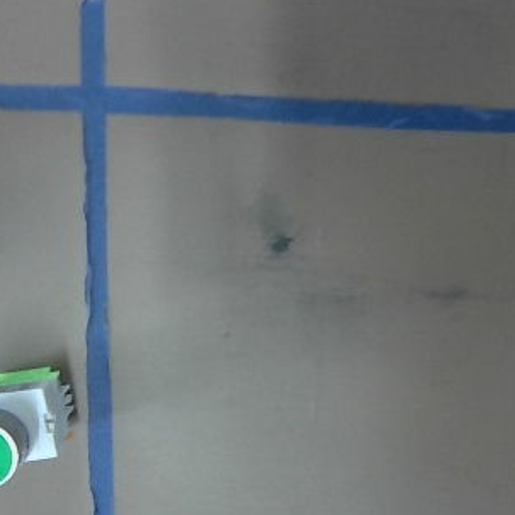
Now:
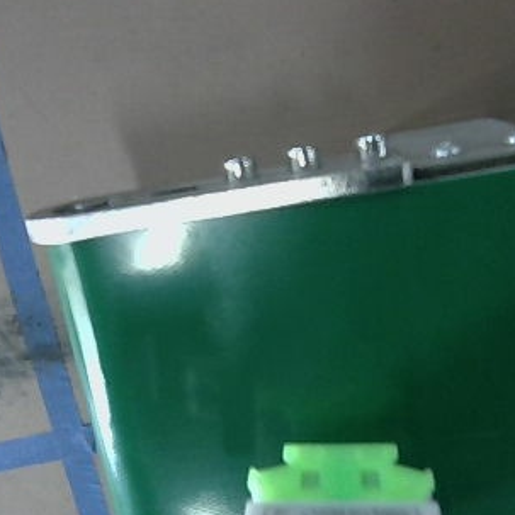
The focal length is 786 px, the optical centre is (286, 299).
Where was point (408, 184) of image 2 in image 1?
out of view
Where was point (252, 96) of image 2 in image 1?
out of view
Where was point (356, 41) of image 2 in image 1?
out of view
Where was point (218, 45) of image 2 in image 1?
out of view
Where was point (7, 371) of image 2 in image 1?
out of view
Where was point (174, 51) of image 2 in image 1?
out of view
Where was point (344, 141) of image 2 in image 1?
out of view
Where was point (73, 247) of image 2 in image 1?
out of view
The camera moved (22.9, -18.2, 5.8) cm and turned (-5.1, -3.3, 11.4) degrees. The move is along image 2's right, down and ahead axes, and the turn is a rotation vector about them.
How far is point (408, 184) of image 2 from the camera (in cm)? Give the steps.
Match in image 1: out of view, so can't triangulate
Estimated depth: about 16.1 cm
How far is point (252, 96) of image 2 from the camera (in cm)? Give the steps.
Match in image 1: out of view, so can't triangulate
Estimated depth: about 22.4 cm
